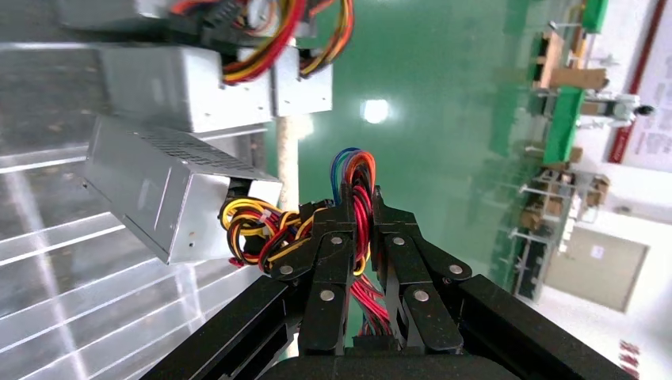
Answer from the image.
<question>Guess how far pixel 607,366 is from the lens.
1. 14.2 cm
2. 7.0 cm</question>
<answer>2</answer>
